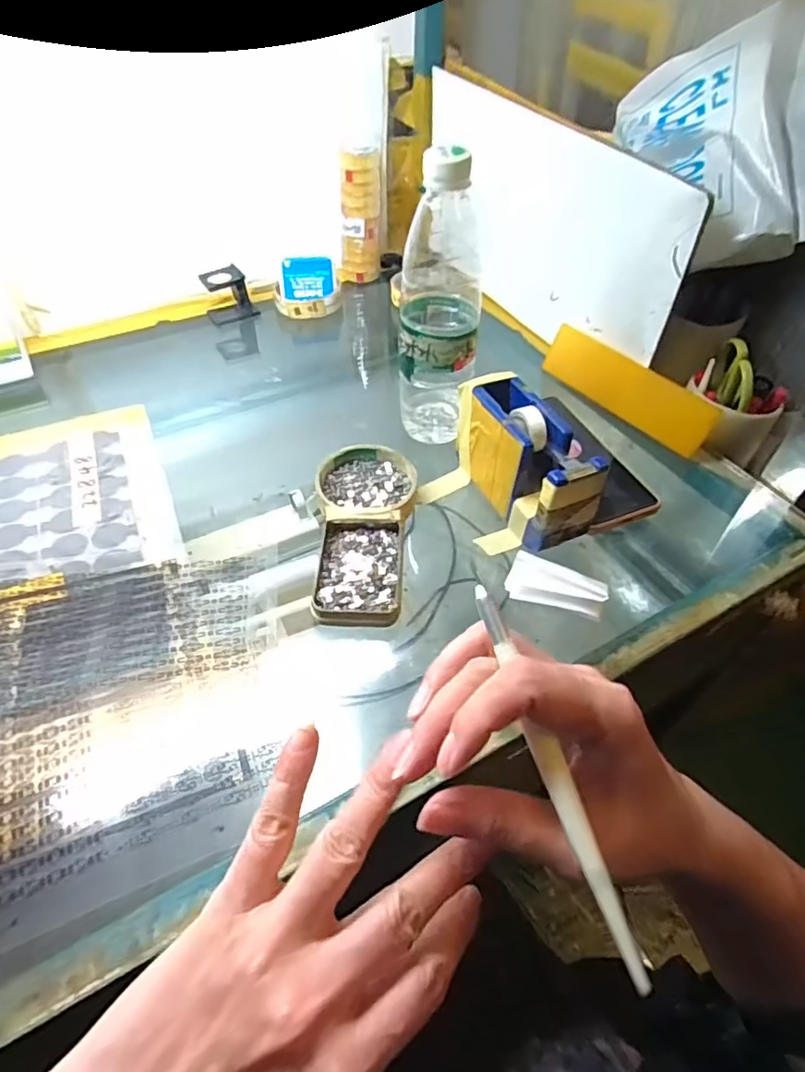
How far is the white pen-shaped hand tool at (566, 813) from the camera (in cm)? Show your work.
Opposite edges: (477, 586), (648, 994)
Actual size parallel to the image plane ~ 15.7 cm
Size in the image = sqrt((648 - 477)**2 + (994 - 586)**2) = 442 px
Focal length ~ 570 px
Distance from the camera = focal length * actual size / size in the image = 570 * 15.7 / 442 = 20.2 cm
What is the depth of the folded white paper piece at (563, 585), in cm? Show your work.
Opposite edges: (509, 571), (602, 607)
Actual size parallel to the image plane ~ 7.1 cm
Size in the image = sqrt((602 - 509)**2 + (607 - 571)**2) = 100 px
Distance from the camera = focal length * actual size / size in the image = 570 * 7.1 / 100 = 40.5 cm
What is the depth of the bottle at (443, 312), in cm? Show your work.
Opposite edges: (447, 144), (434, 444)
Actual size parallel to the image plane ~ 24.5 cm
Size in the image = sqrt((447 - 434)**2 + (444 - 144)**2) = 300 px
Distance from the camera = focal length * actual size / size in the image = 570 * 24.5 / 300 = 46.5 cm
